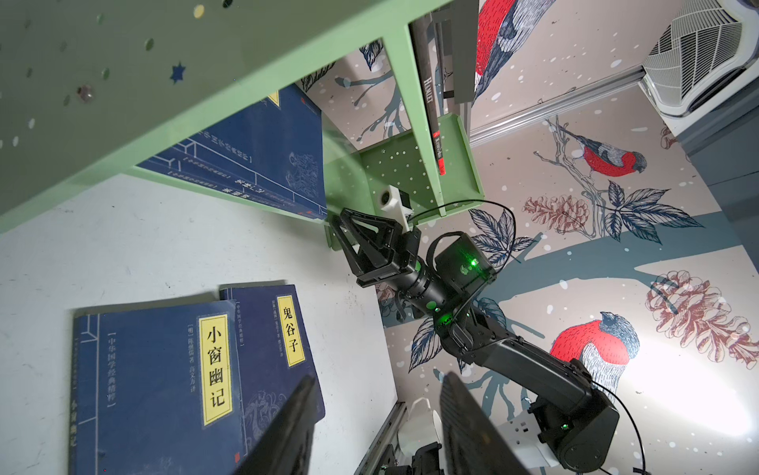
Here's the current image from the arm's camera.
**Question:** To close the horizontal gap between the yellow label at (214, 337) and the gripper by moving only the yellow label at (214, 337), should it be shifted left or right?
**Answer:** right

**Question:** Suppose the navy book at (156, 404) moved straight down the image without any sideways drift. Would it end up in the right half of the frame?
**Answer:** no

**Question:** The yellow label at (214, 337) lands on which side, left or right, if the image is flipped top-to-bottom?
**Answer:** left

